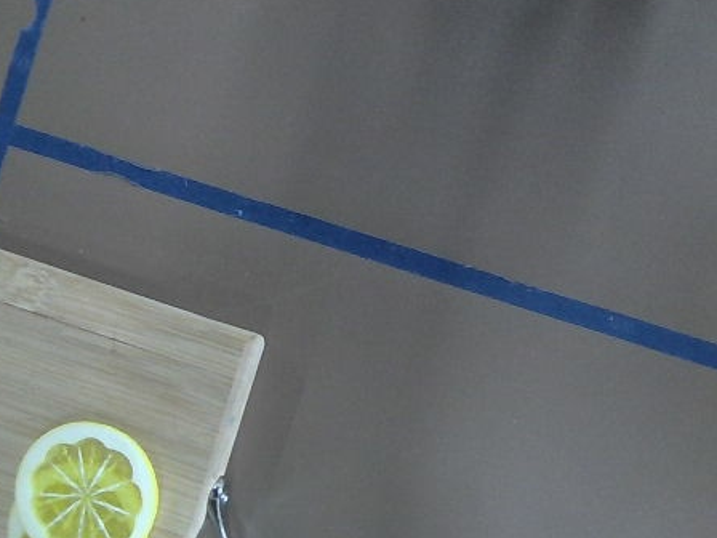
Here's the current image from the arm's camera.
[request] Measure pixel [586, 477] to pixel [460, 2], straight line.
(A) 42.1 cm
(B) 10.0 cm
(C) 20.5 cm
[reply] (C) 20.5 cm
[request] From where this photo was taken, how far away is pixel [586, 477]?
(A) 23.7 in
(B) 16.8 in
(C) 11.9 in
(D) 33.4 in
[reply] (C) 11.9 in
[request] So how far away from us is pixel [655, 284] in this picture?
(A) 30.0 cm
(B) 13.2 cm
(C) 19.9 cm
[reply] (A) 30.0 cm
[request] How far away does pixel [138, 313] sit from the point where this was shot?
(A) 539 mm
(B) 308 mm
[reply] (B) 308 mm
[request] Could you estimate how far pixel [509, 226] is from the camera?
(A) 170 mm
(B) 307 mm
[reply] (B) 307 mm
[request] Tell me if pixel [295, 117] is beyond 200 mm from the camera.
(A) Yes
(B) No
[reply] (A) Yes
